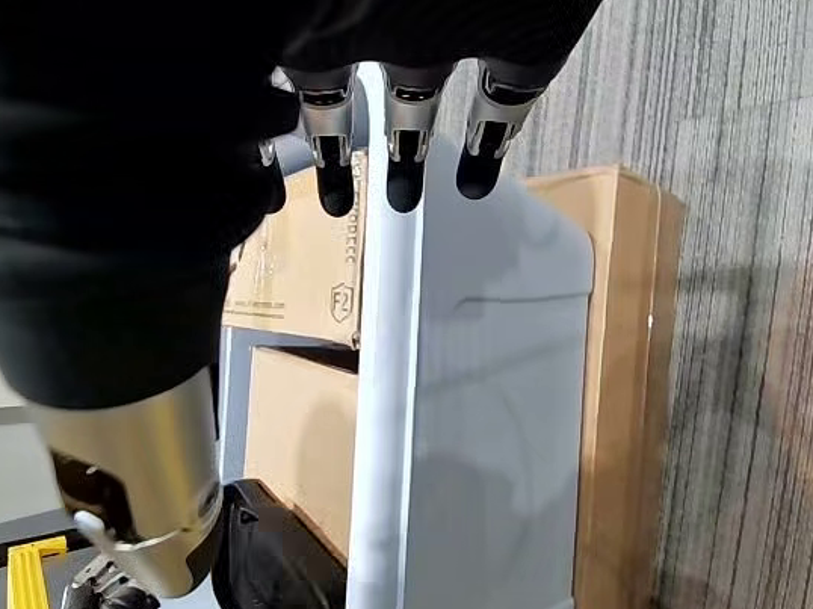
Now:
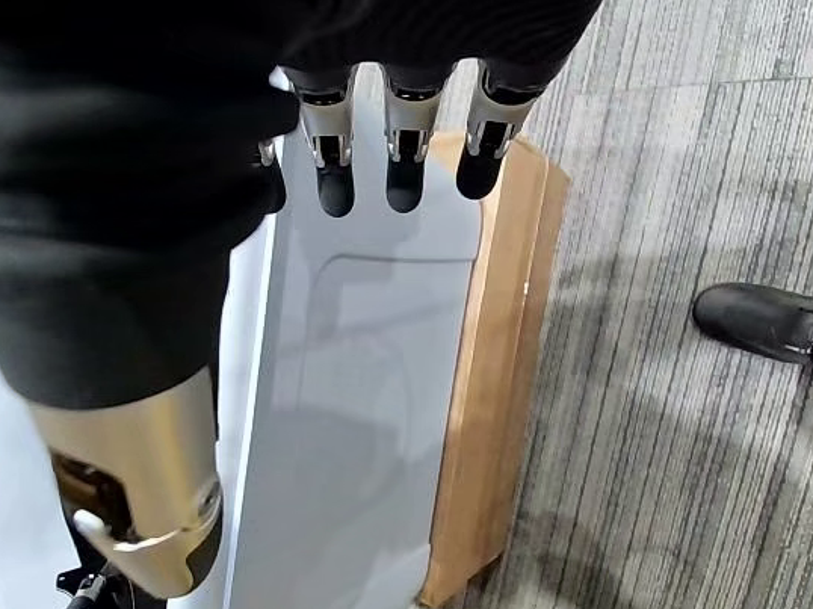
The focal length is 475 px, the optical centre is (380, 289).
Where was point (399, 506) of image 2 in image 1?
[536, 555]
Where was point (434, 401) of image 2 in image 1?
[562, 443]
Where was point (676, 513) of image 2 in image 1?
out of view
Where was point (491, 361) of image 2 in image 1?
[619, 401]
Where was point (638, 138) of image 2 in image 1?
[759, 156]
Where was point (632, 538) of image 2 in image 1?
[805, 600]
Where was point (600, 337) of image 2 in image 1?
[742, 370]
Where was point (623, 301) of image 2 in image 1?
[765, 329]
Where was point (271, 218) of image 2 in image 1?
[411, 269]
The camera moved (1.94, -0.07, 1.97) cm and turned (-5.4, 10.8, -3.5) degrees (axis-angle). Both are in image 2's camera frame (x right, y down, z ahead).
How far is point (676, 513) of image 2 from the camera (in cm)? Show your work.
Match in image 1: out of view, so can't triangulate
Depth ≈ 48.0 cm
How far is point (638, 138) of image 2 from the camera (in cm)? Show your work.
Match in image 1: (759, 156)
Lens distortion: small
With the camera's turn undone = (759, 156) rotated by (5.4, -10.8, 3.5) degrees = (646, 144)
Shift in x = 646 − 638 = 8 px, too small to triangulate
Depth ≈ 51.2 cm
